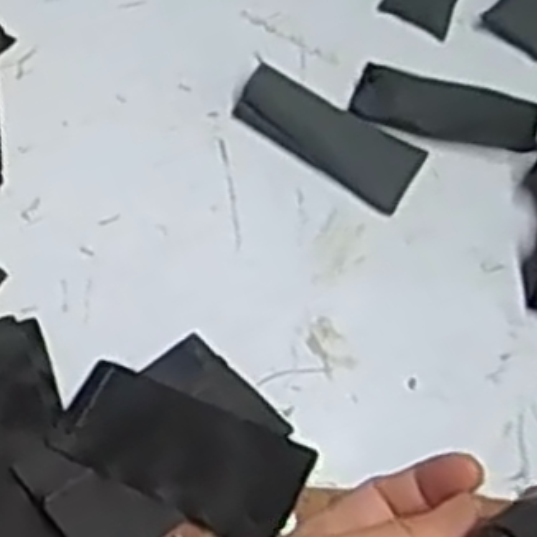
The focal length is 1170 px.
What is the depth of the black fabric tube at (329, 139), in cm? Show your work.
Edges: (242, 88), (409, 186)
Real span ≈ 10.7 cm
Span in the image = √((409 − 242)² + (186 − 88)²) = 194 px
Distance = focal length × real span / span in the image = 1170 × 10.7 / 194 = 64.5 cm
